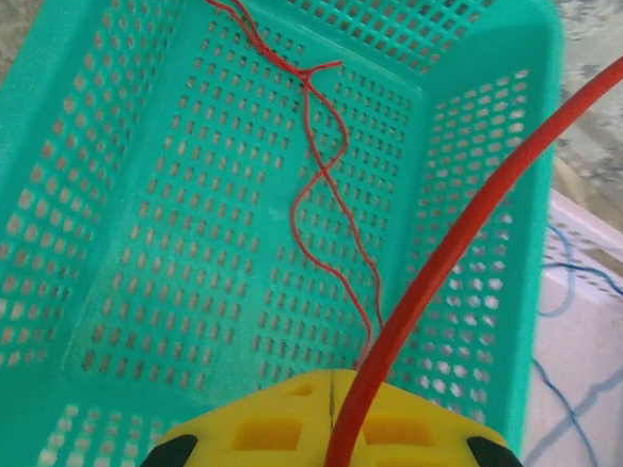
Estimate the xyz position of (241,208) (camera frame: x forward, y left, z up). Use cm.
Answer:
(27.8, 4.6, 1.7)

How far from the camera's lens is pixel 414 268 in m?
0.302

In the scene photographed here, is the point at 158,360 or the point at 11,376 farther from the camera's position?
the point at 158,360

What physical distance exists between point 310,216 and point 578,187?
30.0 cm

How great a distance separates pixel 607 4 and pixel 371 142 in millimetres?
183

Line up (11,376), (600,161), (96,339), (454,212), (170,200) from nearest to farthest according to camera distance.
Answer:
(11,376) < (96,339) < (170,200) < (454,212) < (600,161)

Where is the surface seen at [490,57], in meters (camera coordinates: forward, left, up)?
(0.295, -0.128, 0.127)

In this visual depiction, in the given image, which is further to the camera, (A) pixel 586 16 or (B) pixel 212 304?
(A) pixel 586 16

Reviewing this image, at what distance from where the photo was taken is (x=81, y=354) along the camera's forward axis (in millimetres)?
234

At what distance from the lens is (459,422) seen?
2.59 inches

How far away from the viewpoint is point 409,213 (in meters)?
0.320

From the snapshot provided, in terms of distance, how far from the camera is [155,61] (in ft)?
0.838

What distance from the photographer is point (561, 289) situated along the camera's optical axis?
0.377 metres

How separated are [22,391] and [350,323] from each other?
19.0 centimetres

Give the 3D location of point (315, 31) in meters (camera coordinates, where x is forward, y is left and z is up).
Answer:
(0.311, -0.003, 0.151)

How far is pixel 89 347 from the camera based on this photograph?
0.772ft

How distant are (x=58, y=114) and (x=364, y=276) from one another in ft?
0.684

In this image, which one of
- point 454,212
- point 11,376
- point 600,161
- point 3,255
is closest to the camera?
point 3,255

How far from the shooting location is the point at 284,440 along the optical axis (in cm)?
7.1

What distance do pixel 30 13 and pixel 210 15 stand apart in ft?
0.347

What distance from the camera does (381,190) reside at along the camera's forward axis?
1.046ft

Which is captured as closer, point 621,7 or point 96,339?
point 96,339

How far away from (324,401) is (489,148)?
25.2 centimetres
